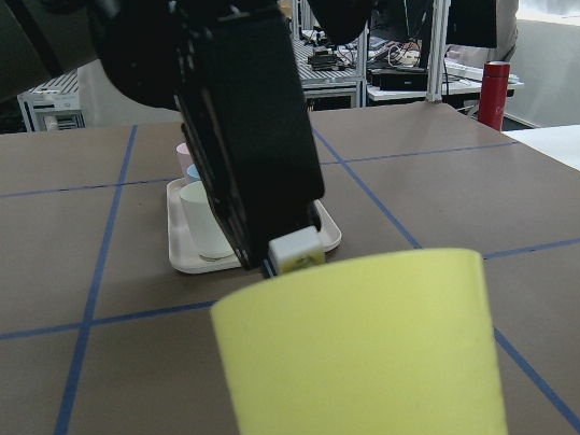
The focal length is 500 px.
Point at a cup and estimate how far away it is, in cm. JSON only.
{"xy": [211, 243], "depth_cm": 61.2}
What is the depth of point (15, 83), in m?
0.32
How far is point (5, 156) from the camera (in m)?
0.99
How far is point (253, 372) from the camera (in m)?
0.12
